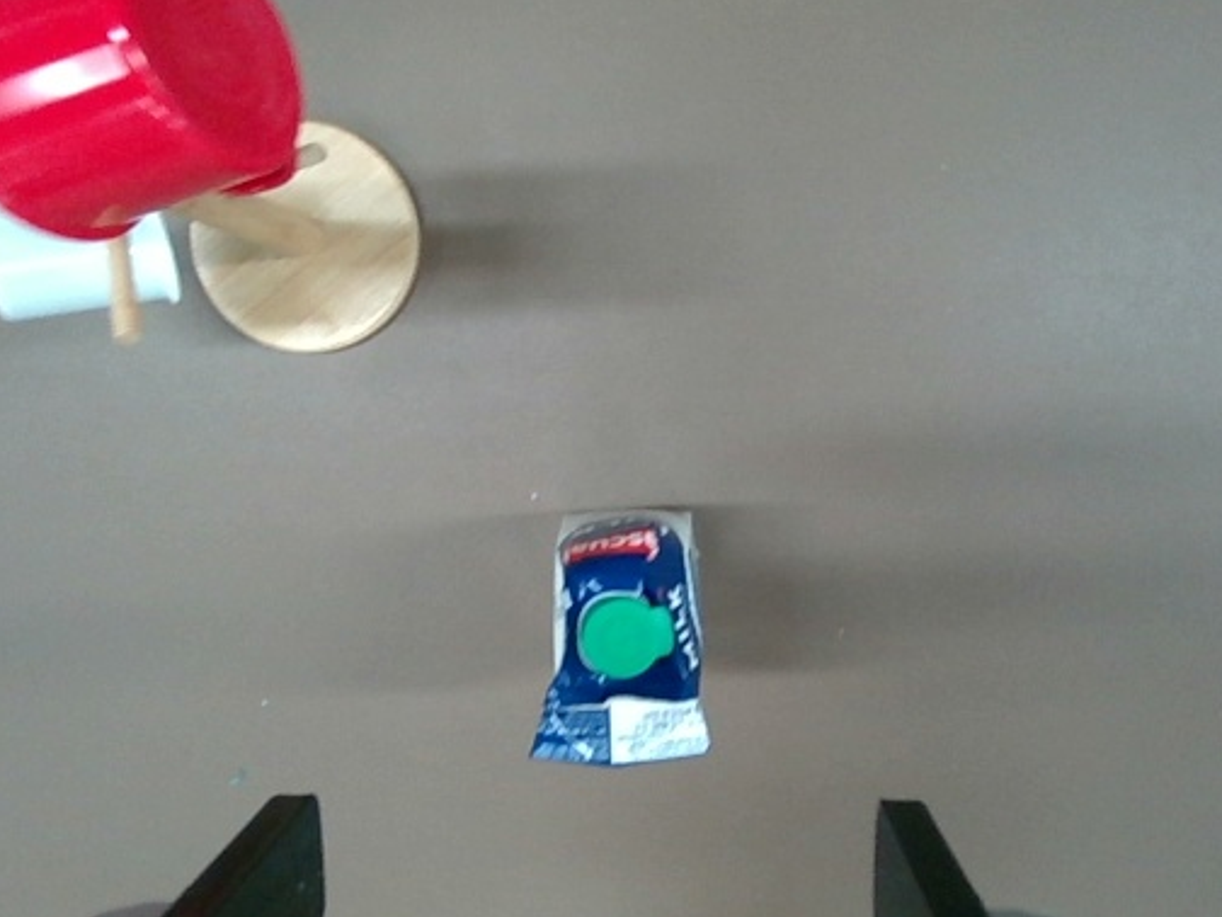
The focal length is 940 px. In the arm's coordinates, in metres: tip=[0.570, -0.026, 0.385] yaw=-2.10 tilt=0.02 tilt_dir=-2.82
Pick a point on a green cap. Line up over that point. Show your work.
Green cap: pixel (626, 634)
Where the gripper would land: (624, 612)
Gap right in the image ≈ 0.001 m
Gap up in the image ≈ -0.009 m
Image right, in the arm's axes = (cos(yaw), sin(yaw)) = (cos(-2.10), sin(-2.10)) = (-0.505, -0.863)
Image up, in the arm's axes = (-sin(yaw), cos(yaw)) = (0.863, -0.505)
Move = gap right × image right + gap up × image up = 0.001 × (-0.505, -0.863) + (-0.009) × (0.863, -0.505) = (-0.008, 0.004) m
Goal = tip + move = (0.570, -0.026) + (-0.008, 0.004) = (0.562, -0.022) m
Length of the move = √((-0.008)² + 0.004²) = 0.009 m
Lined up before moving (within 0.02 m)? 0.009 < 0.02, so yes
